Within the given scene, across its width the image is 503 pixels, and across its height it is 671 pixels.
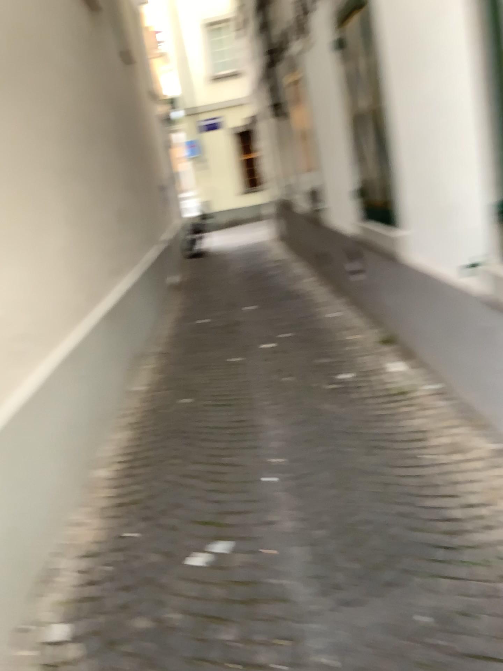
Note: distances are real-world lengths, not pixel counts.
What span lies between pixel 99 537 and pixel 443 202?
2.34 m

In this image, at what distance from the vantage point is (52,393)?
2723 millimetres

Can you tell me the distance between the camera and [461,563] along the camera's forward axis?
2.00 metres

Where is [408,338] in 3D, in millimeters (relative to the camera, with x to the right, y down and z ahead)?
(1156, 34, 4191)

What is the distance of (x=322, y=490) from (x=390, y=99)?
2.39 m

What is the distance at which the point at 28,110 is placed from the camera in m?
3.16

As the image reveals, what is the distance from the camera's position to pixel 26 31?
125 inches

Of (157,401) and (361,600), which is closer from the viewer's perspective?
(361,600)

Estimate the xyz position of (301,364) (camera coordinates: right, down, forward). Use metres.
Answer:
(0.37, 0.24, 4.34)

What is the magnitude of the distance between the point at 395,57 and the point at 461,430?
2.07 metres

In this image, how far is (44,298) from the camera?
293cm

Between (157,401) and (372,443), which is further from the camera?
(157,401)

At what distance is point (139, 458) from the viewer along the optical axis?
10.6 feet

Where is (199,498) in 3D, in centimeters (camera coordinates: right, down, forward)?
(-26, 80, 276)

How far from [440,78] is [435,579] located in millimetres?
2140

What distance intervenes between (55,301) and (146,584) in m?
1.60

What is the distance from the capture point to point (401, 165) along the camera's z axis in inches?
144

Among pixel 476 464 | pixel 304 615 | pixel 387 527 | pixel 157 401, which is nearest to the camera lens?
pixel 304 615

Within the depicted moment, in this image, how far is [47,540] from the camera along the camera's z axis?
2.32 metres

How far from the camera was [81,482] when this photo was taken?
2.87 meters

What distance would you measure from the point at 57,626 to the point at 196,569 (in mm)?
539

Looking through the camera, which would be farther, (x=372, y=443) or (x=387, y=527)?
(x=372, y=443)

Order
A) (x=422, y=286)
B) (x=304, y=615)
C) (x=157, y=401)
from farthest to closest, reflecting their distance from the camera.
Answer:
(x=157, y=401), (x=422, y=286), (x=304, y=615)
